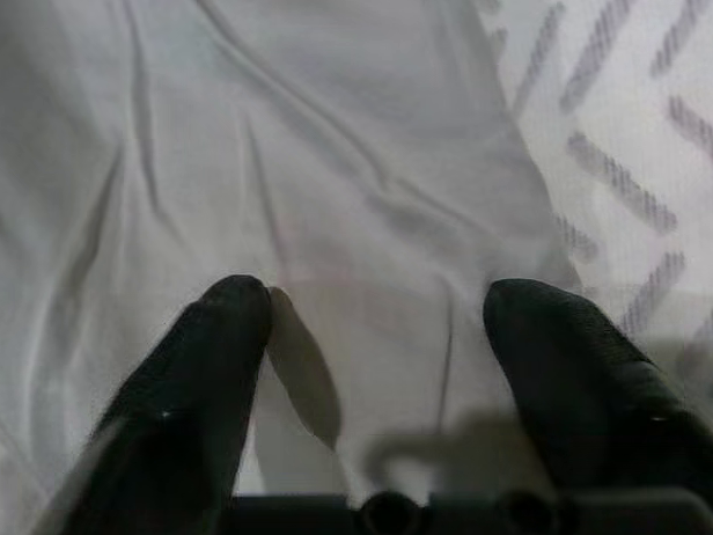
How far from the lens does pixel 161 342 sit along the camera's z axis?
2.90 inches

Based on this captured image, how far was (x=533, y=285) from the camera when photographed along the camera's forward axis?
3.73 inches

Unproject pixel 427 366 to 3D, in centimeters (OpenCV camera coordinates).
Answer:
(1.6, 2.2, 10.5)

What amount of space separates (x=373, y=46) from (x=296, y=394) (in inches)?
3.32

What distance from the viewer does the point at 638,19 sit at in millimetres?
102

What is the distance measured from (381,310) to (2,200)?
4.16 inches

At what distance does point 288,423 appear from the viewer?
0.11 metres

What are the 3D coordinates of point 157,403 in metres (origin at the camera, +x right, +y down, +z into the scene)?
(-0.026, 0.018, 0.062)

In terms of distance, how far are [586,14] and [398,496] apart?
0.353 ft

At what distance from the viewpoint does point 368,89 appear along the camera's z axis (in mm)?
111

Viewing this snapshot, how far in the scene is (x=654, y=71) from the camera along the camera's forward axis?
0.10 metres

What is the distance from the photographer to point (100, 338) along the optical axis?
11.9 centimetres

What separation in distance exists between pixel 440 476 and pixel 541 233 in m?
0.06

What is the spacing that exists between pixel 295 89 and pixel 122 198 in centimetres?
5.4

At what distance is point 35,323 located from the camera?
0.12 metres

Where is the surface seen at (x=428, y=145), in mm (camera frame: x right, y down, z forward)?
(17, -28, 109)

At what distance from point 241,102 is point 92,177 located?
4.5 centimetres

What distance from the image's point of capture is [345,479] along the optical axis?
110 millimetres
